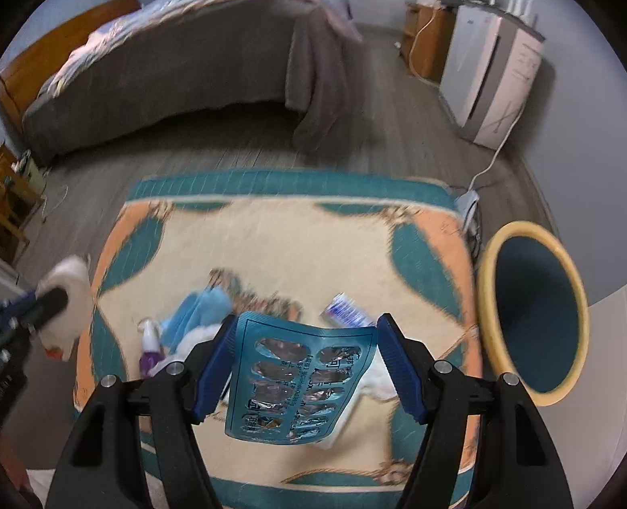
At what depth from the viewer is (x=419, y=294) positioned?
0.25 m

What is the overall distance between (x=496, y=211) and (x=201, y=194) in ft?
2.59

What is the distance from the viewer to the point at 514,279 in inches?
13.23

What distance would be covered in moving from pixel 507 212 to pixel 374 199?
634 millimetres

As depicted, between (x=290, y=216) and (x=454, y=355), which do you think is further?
(x=290, y=216)

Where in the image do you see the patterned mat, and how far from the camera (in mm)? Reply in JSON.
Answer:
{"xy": [292, 244], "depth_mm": 282}

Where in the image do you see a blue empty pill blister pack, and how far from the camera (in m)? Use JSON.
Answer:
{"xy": [297, 377], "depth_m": 0.103}

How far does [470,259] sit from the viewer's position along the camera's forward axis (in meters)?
0.27

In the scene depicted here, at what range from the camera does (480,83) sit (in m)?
0.56

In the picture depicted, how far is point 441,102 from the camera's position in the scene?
0.91 metres

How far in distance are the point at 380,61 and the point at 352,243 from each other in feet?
5.24

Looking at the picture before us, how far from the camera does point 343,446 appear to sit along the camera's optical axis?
0.18 meters

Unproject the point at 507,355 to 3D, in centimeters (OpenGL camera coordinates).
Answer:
(20.4, -10.4, -18.4)

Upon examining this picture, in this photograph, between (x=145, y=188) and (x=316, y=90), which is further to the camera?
(x=316, y=90)

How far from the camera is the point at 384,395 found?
0.638 ft

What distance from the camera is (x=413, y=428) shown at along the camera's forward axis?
17.8 centimetres

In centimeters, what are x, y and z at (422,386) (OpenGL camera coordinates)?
(3.5, -4.2, -6.5)

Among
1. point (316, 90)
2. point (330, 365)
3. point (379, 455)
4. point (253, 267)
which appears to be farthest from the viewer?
point (316, 90)

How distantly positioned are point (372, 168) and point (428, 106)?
61.3 centimetres
